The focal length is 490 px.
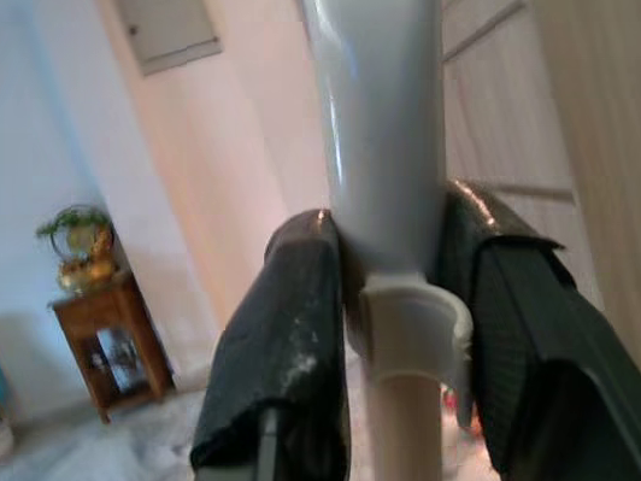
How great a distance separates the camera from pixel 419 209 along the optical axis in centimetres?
7.7

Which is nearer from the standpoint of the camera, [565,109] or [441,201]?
[441,201]

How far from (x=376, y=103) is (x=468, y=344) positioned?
0.038m

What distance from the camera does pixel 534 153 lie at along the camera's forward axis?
0.881 m

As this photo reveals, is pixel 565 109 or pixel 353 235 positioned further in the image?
pixel 565 109

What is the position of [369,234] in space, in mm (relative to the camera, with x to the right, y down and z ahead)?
(8, -1, 79)

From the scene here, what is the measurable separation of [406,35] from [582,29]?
87.4cm

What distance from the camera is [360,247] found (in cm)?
8.0

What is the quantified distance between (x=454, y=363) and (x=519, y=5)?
915 millimetres

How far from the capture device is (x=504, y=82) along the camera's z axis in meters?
0.944

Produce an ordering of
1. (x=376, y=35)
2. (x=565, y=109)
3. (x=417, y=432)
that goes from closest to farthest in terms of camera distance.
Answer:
1. (x=376, y=35)
2. (x=417, y=432)
3. (x=565, y=109)

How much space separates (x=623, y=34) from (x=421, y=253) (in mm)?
914

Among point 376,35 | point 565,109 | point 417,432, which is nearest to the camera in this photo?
point 376,35

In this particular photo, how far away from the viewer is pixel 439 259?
0.081 m

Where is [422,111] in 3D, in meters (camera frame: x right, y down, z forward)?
(0.016, -0.020, 0.073)

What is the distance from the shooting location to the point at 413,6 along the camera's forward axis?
0.069 metres

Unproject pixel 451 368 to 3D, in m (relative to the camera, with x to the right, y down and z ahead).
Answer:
(0.021, 0.021, 0.078)

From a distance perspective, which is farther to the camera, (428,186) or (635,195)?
(635,195)

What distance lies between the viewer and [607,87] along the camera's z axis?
0.783 m

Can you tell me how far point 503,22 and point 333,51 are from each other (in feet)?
3.086

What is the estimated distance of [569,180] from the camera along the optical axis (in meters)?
0.801

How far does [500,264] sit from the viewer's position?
6.5 centimetres
